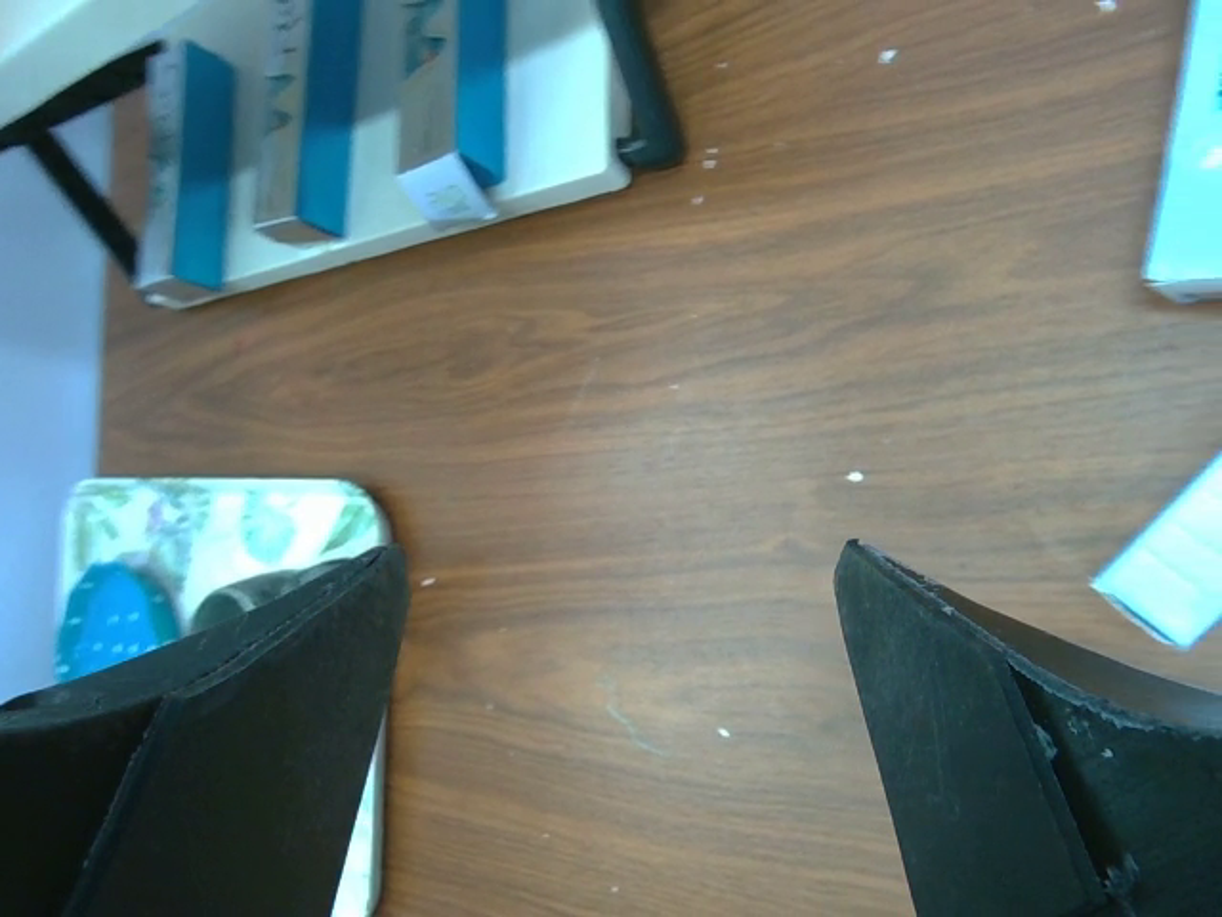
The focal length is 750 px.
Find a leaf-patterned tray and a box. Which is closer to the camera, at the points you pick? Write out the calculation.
Leaf-patterned tray: at (155, 545), depth ≈ 64.2 cm
Box: at (180, 258), depth ≈ 54.0 cm
Compare the depths: 54.0 < 64.2
Closer to the camera: box
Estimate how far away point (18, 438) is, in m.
0.69
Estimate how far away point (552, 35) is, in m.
0.41
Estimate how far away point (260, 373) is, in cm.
58.5
